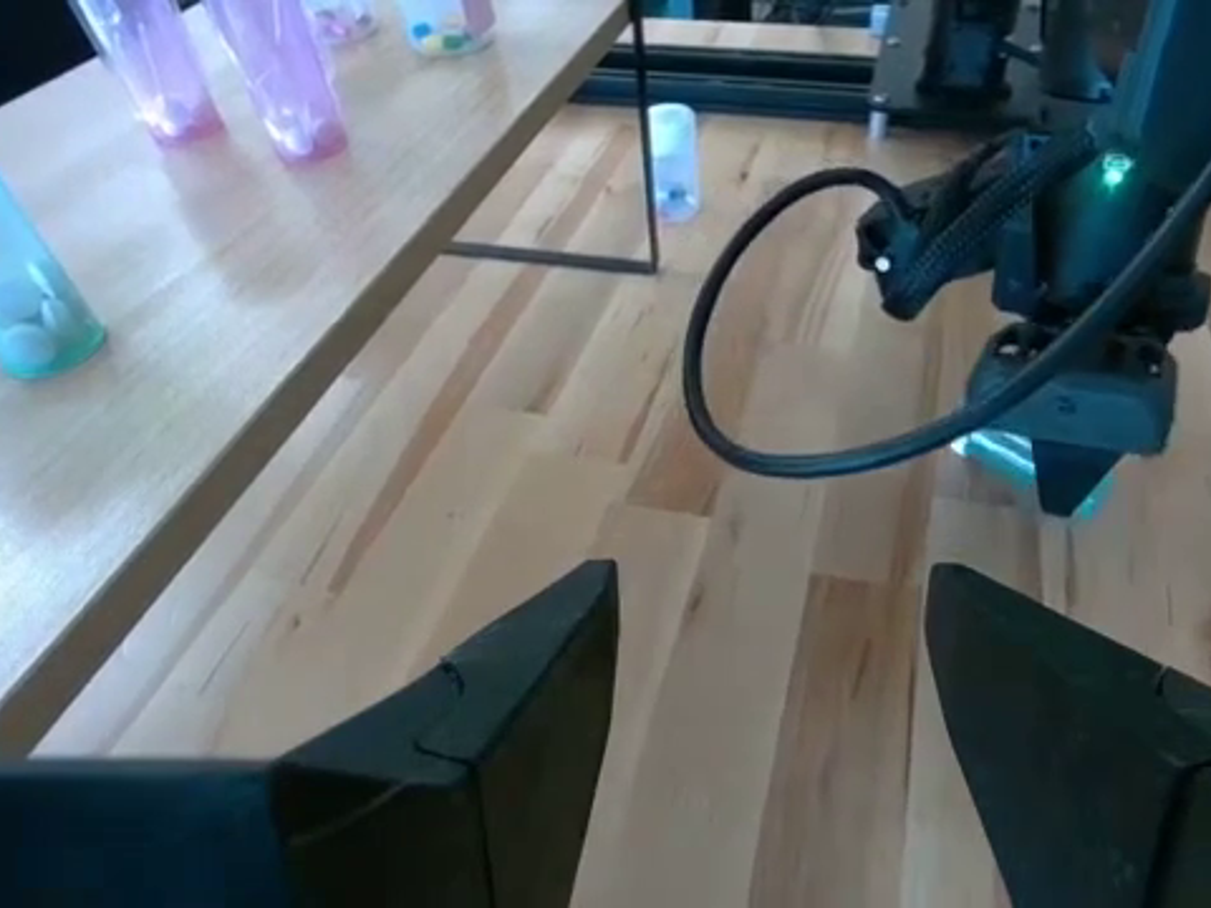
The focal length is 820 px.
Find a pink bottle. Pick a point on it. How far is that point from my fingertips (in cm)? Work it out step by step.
Where the fingertips would meet: at (790, 603), depth: about 11.0 cm
Pink bottle: at (291, 114), depth: about 25.0 cm
Forward = object depth - fingertip depth = 25.0 - 11.0 = 14.0 cm
Right of the fingertips: about -14.1 cm
Down from the fingertips: about -12.6 cm
Straight-line distance = sqrt(forward^2 + right^2 + down^2) = sqrt(14.0^2 + (-14.1)^2 + (-12.6)^2) = 23.5 cm
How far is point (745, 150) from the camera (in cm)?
55.7
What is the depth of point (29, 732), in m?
0.136
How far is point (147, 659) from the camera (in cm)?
30.1
